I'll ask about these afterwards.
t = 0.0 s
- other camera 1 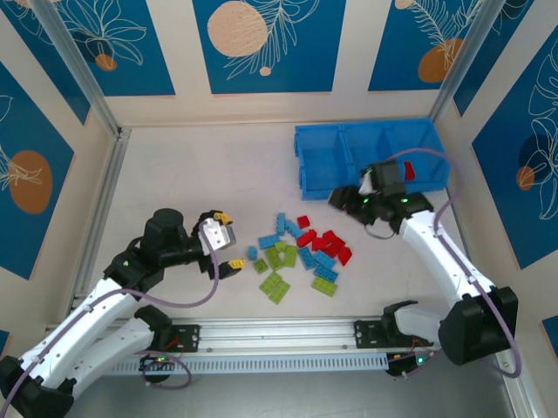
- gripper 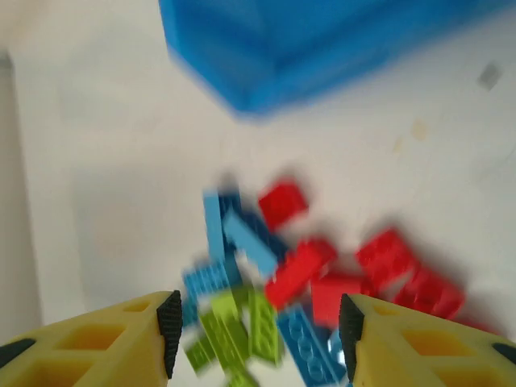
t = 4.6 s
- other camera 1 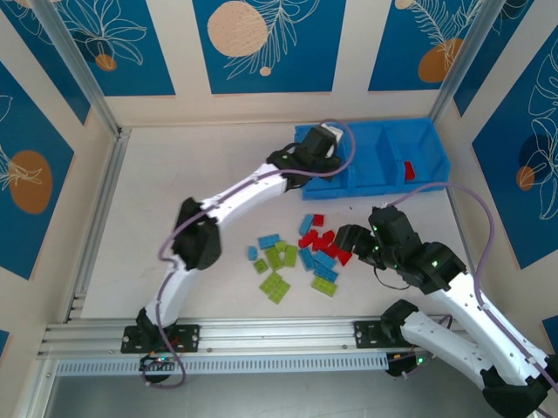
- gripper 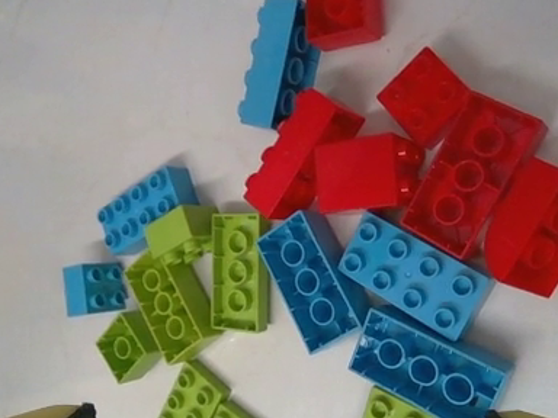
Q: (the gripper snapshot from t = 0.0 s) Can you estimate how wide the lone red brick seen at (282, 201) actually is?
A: ~1.5 in
